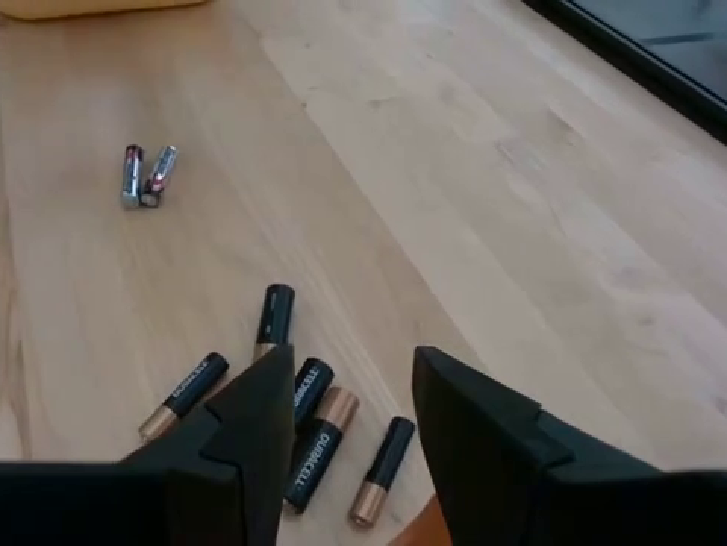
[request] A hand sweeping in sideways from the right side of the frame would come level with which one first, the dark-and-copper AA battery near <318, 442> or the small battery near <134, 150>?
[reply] the dark-and-copper AA battery
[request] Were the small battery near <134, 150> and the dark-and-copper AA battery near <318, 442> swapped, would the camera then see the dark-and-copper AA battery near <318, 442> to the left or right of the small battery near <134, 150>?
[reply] left
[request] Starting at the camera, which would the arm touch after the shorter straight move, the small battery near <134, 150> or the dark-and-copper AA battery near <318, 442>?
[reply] the dark-and-copper AA battery
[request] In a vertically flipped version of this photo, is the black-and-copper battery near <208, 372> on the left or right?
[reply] left
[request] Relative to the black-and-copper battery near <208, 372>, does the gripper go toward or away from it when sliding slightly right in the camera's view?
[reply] away from
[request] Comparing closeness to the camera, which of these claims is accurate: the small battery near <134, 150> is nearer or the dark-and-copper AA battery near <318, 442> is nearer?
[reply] the dark-and-copper AA battery is nearer
